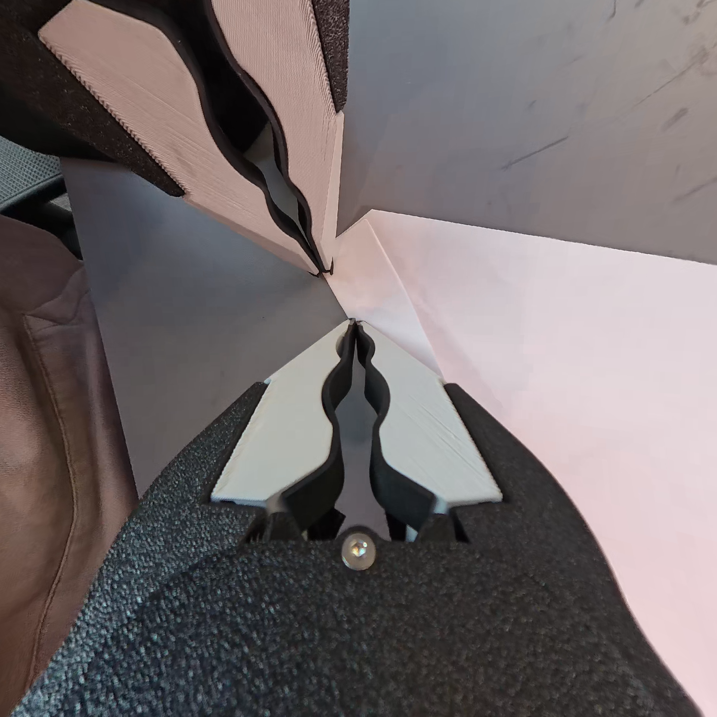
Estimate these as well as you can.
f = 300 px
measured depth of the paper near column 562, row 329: 13.7 centimeters.
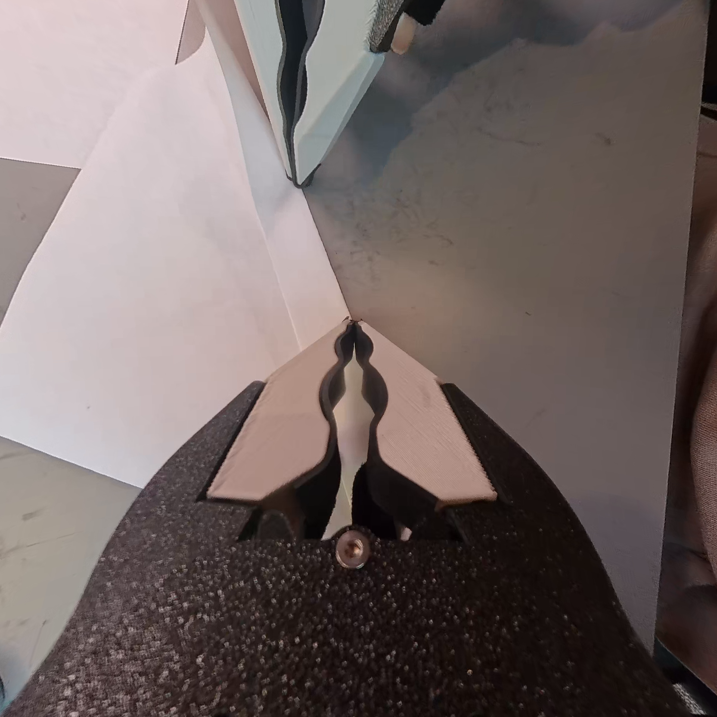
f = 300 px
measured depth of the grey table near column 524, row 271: 15.7 centimeters.
